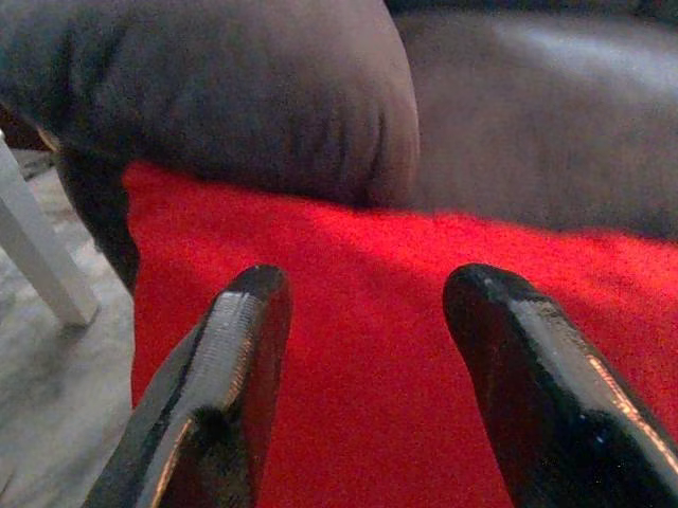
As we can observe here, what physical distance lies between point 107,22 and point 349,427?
0.24 metres

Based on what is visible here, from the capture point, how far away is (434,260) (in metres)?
0.24

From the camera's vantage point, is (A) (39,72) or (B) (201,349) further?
(A) (39,72)

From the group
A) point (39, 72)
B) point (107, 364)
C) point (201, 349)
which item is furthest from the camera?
point (107, 364)

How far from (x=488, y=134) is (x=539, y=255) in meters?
0.16

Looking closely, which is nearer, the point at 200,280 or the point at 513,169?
the point at 200,280

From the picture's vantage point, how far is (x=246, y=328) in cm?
6.9

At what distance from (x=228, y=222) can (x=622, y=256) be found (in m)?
0.24

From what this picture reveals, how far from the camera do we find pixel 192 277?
0.773 ft

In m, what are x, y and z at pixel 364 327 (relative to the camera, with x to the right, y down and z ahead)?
(0.012, 0.041, 0.226)

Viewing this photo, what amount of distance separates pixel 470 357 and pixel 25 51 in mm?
250

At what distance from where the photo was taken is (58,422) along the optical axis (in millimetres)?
633

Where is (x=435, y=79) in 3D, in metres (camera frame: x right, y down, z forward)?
(0.094, -0.175, 0.430)

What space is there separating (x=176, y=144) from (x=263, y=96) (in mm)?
55

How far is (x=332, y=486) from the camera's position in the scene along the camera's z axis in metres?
0.24

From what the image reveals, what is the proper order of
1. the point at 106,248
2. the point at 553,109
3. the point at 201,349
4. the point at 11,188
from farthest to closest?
the point at 11,188 → the point at 553,109 → the point at 106,248 → the point at 201,349

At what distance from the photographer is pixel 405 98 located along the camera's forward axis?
0.929 feet

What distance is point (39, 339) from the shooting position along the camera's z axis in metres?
0.71

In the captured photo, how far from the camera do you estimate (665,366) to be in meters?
0.24

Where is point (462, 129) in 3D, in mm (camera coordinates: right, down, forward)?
(106, -108, 374)

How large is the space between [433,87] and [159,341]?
0.34 metres

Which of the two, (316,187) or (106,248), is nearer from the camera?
(316,187)

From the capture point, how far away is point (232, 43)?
0.21m
